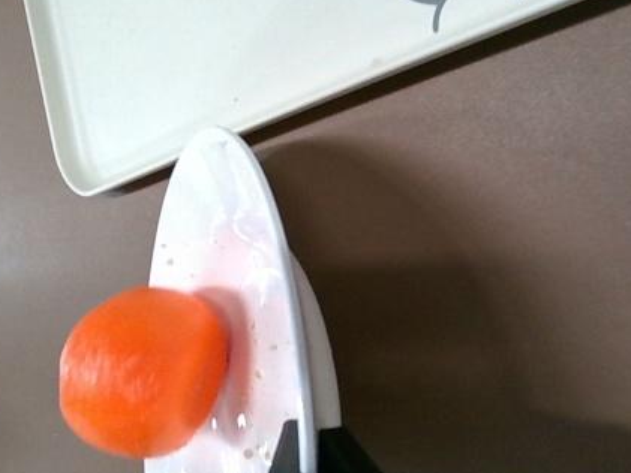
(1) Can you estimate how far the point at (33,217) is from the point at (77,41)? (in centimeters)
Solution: 14.1
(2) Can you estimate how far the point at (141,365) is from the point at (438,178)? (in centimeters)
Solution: 11.9
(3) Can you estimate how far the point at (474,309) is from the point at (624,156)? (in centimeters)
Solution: 7.0
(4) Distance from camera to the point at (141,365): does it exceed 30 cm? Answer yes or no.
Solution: no
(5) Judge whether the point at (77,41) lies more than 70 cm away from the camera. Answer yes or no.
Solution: no
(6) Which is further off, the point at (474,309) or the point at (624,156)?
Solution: point at (474,309)
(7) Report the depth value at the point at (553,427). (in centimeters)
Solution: 18.1
